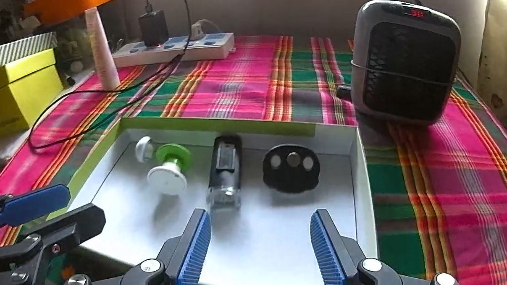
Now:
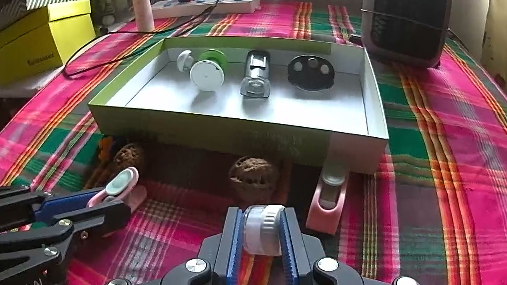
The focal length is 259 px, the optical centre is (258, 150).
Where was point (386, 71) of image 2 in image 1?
[381, 143]
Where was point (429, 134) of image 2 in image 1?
[429, 236]
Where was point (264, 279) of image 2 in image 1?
out of view
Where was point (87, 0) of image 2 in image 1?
[50, 50]
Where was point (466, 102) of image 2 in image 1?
[471, 167]
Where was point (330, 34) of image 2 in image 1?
[315, 86]
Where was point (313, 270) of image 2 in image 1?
on the gripper
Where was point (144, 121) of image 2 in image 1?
[101, 258]
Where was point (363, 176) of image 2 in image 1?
out of view
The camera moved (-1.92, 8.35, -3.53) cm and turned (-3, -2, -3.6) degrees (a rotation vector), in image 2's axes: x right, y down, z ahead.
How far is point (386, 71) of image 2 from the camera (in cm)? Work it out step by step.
In image 1: (381, 143)
Lens distortion: too large to triangulate
Depth by eye ~ 27.7 cm
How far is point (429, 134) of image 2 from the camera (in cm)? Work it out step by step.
In image 1: (429, 236)
Lens distortion: too large to triangulate
Depth by eye ~ 20.0 cm
